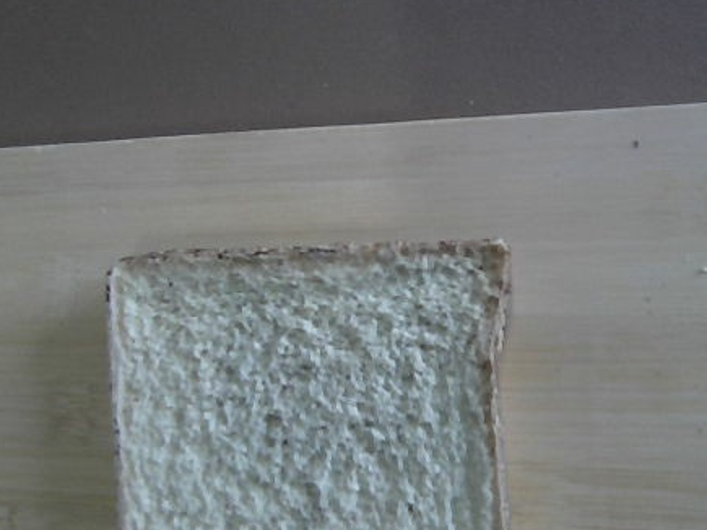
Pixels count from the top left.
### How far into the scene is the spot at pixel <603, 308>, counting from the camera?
7.7 inches

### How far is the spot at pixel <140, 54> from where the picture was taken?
9.8 inches

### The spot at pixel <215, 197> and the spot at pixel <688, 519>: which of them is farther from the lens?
The spot at pixel <215, 197>

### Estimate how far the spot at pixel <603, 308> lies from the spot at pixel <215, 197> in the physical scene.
4.6 inches

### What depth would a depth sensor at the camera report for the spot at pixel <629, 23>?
8.2 inches

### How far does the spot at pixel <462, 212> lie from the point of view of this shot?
8.2 inches

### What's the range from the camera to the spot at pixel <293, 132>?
8.8 inches

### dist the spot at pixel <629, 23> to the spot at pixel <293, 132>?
4.0 inches

